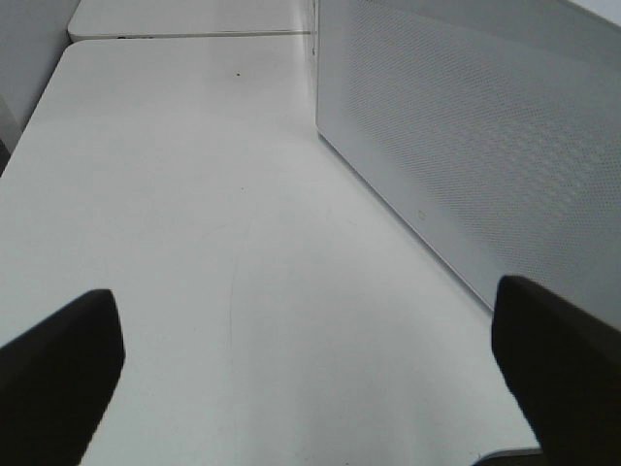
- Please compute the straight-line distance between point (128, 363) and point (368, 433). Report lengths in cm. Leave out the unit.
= 18.3
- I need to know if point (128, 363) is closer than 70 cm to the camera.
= yes
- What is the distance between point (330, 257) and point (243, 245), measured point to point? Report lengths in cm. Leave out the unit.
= 8.1
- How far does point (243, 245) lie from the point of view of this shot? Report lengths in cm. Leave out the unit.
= 43.9
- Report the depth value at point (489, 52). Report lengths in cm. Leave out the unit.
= 29.3
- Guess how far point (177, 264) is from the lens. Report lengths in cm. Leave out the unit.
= 42.6
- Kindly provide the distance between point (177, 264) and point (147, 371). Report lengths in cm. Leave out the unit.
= 9.8
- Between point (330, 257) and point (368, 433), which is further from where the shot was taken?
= point (330, 257)
